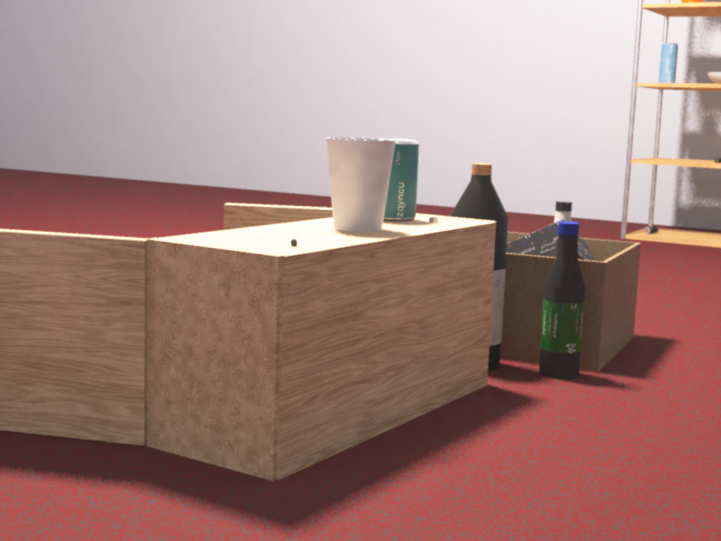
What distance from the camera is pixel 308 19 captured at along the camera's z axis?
4611 millimetres

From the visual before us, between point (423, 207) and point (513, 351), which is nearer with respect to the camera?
point (513, 351)

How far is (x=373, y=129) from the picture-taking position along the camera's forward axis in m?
4.50

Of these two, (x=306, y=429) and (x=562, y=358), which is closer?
(x=306, y=429)

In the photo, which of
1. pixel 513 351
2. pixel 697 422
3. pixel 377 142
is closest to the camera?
pixel 377 142

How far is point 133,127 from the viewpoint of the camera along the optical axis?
5.21m

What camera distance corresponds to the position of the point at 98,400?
117.9 centimetres

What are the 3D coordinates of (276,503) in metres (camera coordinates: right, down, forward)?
(-0.083, 0.229, 1.025)

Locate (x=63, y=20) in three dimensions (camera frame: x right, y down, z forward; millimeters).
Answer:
(-1531, -1287, 5377)

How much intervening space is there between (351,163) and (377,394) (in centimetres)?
28.2

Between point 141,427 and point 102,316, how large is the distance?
0.13 meters

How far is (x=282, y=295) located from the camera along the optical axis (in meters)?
1.06

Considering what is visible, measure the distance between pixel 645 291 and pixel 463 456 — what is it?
1307 millimetres

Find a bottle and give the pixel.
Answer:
[563,309]

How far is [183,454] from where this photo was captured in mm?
1153

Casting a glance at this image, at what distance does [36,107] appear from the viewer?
5.55 m

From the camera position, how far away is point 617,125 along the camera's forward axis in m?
3.95

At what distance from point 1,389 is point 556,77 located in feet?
10.53
